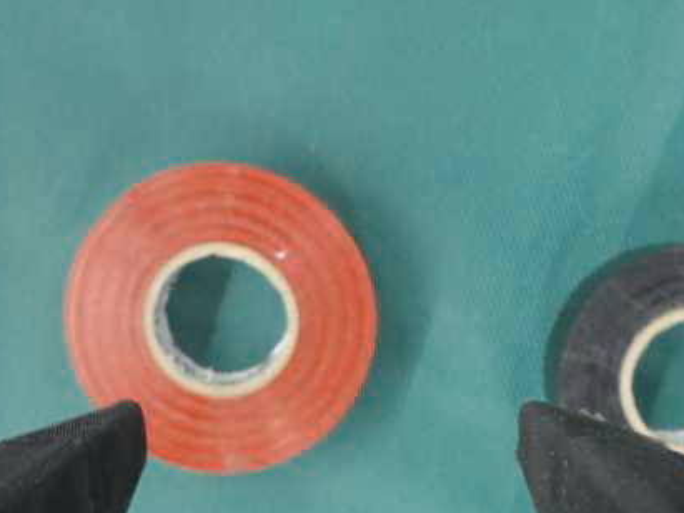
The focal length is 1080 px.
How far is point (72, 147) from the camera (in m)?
0.259
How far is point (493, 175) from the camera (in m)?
0.263
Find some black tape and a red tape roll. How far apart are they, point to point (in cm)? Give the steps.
Black tape: at (651, 282), depth ≈ 25.1 cm
Red tape roll: at (245, 420), depth ≈ 25.5 cm
Gap in the image plane ≈ 10.0 cm
Depth gap = 25.5 − 25.1 = 0.4 cm
Straight-line distance = √(gap in the image plane² + depth gap²) = √(10.0² + 0.4²) = 10.0 cm
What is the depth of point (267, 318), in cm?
26.8
